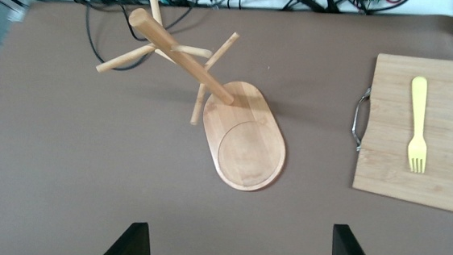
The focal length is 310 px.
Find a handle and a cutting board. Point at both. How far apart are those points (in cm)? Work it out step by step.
Handle: pixel (420, 84), depth ~ 50.7 cm
Cutting board: pixel (382, 173), depth ~ 49.3 cm
Difference across the image ~ 15.8 cm
Depth difference = 50.7 - 49.3 = 1.4 cm
Straight-line distance = sqrt(difference across the image**2 + depth difference**2) = sqrt(15.8**2 + 1.4**2) = 15.9 cm
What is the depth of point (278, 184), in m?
0.551
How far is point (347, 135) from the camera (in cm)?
54.1
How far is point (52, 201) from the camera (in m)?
0.682
